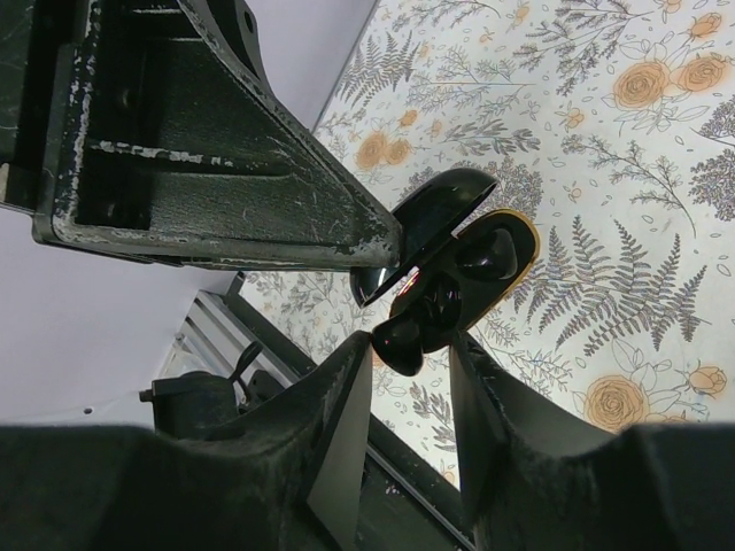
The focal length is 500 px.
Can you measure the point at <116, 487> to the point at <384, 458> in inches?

16.5

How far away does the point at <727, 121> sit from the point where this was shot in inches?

12.1

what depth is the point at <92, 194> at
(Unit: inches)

5.0

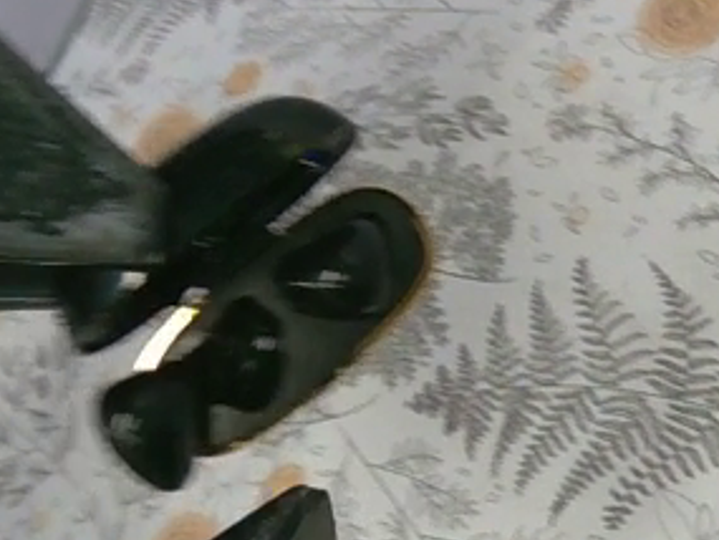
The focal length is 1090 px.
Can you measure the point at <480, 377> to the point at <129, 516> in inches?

7.0

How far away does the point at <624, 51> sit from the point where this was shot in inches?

17.3

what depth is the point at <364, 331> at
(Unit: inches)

6.7

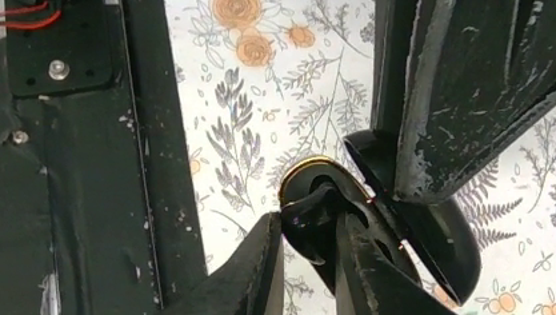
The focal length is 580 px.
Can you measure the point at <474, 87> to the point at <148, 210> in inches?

12.0

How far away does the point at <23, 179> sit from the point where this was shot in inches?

15.5

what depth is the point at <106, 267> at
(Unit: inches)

15.0

